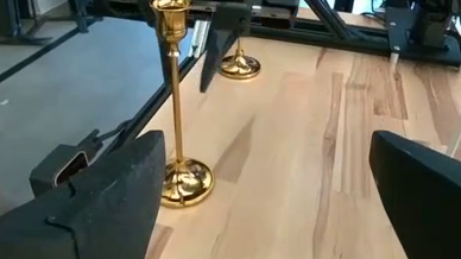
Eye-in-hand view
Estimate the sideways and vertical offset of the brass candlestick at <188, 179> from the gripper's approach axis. It's 6.2 cm left and 17.4 cm down in the gripper's frame.
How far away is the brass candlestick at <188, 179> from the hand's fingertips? I estimate 29.4 cm.
